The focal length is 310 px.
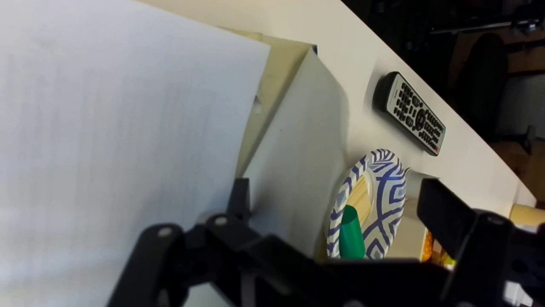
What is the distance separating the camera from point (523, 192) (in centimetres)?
124.5

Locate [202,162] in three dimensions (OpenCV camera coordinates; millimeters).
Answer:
(-41, 5, 176)

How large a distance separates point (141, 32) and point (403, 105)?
1.083ft

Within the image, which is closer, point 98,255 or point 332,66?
point 98,255

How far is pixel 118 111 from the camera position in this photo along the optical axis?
0.455ft

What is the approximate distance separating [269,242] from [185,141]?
0.091 meters

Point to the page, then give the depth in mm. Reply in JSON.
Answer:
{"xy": [111, 128], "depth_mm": 138}

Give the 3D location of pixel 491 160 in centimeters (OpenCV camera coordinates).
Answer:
(56.2, 1.6, 81.1)

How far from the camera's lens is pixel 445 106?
21.09 inches

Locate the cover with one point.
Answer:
(299,137)

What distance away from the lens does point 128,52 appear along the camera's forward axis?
137mm

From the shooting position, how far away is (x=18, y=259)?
0.124 m

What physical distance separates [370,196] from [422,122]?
0.130 m

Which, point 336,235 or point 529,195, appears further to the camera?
point 529,195

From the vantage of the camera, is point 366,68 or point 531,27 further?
point 531,27

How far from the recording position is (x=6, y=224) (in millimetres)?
119

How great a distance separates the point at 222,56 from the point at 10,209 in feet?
0.378

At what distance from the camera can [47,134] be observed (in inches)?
4.83

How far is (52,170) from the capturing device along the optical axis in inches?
4.97
